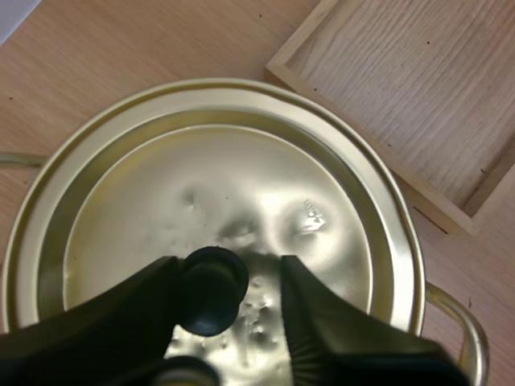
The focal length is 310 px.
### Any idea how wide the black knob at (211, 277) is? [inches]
About 1.0 inches.

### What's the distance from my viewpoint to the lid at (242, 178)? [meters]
0.134 meters from the camera.

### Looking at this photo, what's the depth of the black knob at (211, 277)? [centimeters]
11.4 centimeters from the camera.

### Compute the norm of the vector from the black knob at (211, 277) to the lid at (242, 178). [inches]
My estimate is 1.7 inches.

